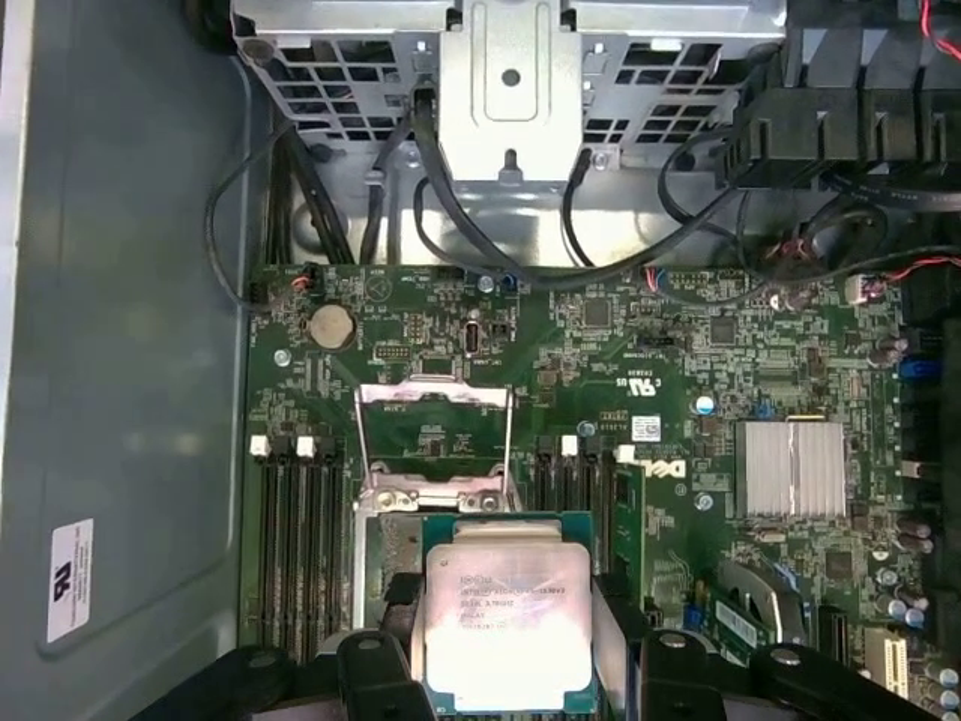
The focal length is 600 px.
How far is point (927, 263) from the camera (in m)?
0.261
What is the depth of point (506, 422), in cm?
27.0
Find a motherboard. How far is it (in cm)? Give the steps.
Location: (723, 436)
Edge pixels: (249, 446), (902, 491)
Span in pixels = sqrt((902 - 249)**2 + (491 - 446)**2) = 655 px
Physical span ~ 29.2 cm
Depth = focal length * physical span / span in pixels = 600 * 29.2 / 655 = 26.7 cm
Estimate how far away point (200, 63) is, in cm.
23.2
